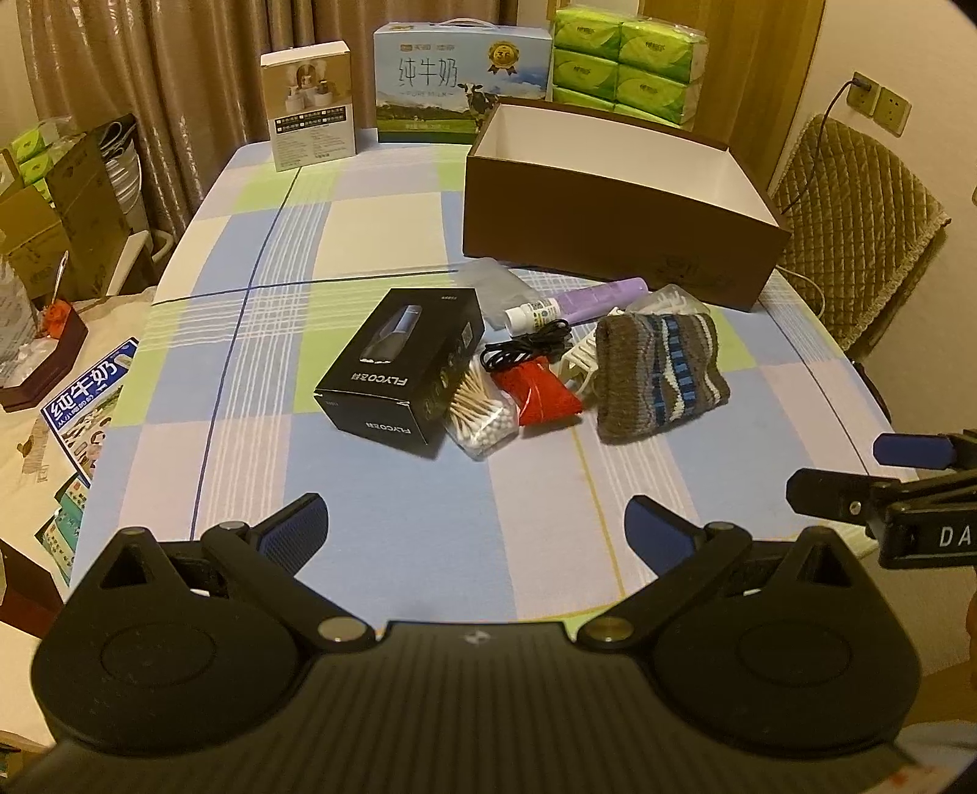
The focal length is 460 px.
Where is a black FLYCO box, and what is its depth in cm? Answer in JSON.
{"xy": [400, 361], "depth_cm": 30.6}
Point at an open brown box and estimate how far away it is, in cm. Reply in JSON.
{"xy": [610, 239], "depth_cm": 42.7}
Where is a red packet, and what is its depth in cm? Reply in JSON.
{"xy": [538, 391], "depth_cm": 33.0}
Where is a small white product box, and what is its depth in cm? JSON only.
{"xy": [308, 110], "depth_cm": 55.0}
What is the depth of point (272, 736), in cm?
3.7
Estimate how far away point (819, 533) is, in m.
0.07
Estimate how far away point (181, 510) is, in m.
0.28
